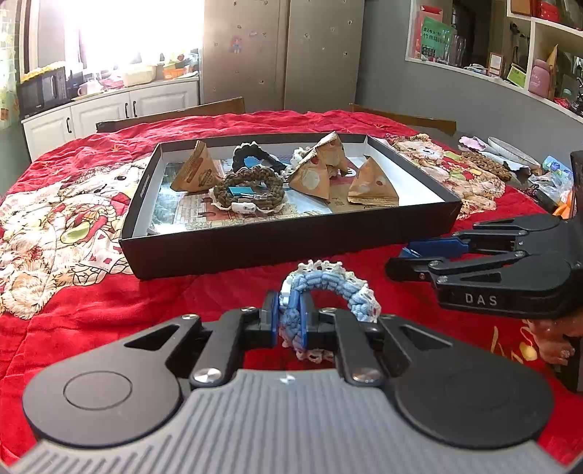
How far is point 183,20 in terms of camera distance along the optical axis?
1.468m

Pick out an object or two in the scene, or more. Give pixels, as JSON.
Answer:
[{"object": "blue crocheted ring", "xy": [328, 287]}]

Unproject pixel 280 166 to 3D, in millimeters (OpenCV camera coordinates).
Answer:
(-10, -76, 312)

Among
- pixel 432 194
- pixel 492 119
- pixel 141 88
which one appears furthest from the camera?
pixel 141 88

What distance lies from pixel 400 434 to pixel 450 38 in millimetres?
1489

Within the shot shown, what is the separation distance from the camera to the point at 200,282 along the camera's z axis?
0.194 metres

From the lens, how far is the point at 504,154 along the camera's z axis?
0.604 metres

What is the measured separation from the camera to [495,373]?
48mm

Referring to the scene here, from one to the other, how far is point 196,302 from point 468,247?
217 mm

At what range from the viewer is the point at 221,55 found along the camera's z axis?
1.135 metres

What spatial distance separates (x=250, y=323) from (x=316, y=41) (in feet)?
5.164

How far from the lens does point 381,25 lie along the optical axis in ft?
3.840

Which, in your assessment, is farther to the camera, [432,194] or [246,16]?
[246,16]

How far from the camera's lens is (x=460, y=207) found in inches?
9.56

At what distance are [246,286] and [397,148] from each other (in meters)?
0.428

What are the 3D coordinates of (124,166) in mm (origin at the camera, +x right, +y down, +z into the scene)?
(-255, -102, 357)

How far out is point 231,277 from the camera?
0.201 m

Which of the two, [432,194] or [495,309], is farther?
[432,194]
